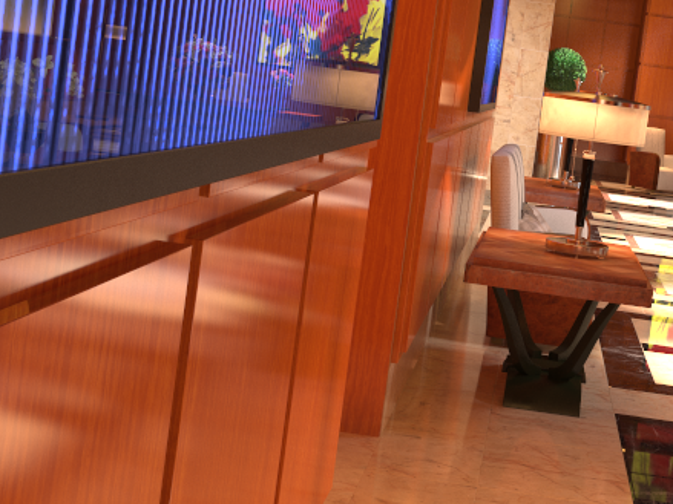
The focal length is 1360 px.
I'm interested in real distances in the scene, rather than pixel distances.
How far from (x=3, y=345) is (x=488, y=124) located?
8.27m

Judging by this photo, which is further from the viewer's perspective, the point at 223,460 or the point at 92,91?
the point at 223,460

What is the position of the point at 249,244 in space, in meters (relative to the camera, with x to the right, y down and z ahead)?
(-0.12, -0.01, 1.88)

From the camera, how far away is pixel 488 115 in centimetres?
948

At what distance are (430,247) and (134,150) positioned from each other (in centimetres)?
422

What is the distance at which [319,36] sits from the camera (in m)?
1.87

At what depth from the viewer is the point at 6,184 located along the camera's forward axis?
85 cm

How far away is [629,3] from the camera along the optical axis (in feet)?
75.7

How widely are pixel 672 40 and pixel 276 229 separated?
1988cm

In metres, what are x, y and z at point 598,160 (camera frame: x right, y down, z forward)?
(4.59, -1.60, 23.52)

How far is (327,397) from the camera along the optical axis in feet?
9.59

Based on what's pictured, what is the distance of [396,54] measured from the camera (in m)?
4.66

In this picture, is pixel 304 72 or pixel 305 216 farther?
pixel 305 216

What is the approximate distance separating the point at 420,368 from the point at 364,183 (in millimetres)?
3092

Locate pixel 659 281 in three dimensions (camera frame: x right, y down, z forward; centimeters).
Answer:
(239, 22, 993)

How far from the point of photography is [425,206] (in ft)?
15.7

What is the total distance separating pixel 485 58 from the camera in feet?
21.1

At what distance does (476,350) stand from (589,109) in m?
1.59

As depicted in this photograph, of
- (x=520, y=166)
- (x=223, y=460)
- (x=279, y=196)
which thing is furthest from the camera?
(x=520, y=166)

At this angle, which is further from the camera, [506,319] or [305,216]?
[506,319]

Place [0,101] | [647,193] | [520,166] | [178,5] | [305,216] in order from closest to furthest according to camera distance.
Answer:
[0,101] < [178,5] < [305,216] < [520,166] < [647,193]

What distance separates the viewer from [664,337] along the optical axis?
7.51m

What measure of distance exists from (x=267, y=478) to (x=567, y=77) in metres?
16.9
